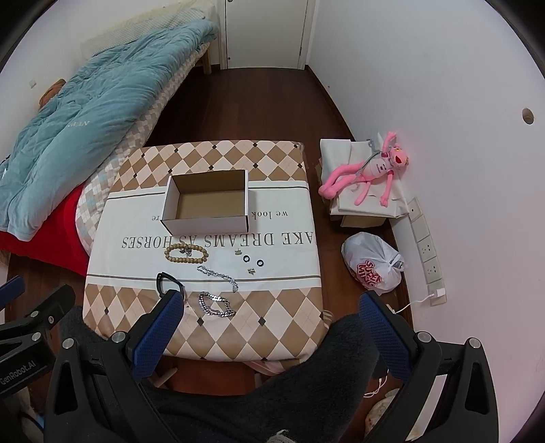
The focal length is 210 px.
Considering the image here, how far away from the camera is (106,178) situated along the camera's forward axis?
49.2 centimetres

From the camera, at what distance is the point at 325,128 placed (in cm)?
134.7

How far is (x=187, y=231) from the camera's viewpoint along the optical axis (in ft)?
1.417

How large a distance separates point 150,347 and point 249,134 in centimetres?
137.9

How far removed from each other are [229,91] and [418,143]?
5.151ft

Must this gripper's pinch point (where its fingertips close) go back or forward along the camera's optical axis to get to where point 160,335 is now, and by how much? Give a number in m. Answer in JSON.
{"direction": "back", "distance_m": 0.052}

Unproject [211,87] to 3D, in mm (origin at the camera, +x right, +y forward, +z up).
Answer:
(-555, 1555, 1333)

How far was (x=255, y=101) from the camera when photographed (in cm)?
145.5

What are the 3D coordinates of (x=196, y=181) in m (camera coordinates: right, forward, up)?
(-0.175, 0.459, 0.118)

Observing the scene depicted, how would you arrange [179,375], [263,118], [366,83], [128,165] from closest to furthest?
[128,165], [179,375], [366,83], [263,118]

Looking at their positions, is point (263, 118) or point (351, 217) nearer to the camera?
point (351, 217)

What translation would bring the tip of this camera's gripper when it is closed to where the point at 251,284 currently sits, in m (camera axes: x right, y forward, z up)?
(-0.039, 0.283, -0.069)

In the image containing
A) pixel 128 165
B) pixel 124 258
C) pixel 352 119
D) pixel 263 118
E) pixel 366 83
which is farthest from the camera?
pixel 263 118

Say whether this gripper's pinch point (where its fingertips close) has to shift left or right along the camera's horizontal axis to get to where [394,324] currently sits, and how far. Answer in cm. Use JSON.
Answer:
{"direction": "right", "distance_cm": 5.2}

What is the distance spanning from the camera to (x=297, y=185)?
525mm

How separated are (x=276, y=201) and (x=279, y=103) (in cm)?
136.2

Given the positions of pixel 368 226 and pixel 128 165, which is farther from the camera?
pixel 368 226

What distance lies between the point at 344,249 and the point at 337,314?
0.939 feet

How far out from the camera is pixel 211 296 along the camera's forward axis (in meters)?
0.393

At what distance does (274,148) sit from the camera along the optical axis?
1.907 ft

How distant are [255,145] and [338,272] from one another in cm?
63.9

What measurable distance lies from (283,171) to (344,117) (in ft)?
3.616

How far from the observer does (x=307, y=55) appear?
1679 mm

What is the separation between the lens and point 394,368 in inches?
2.43

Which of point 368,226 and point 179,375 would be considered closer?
point 179,375

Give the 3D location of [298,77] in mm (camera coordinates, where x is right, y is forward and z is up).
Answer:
(291, 1746, 1613)

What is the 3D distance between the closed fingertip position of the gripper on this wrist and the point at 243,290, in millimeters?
292
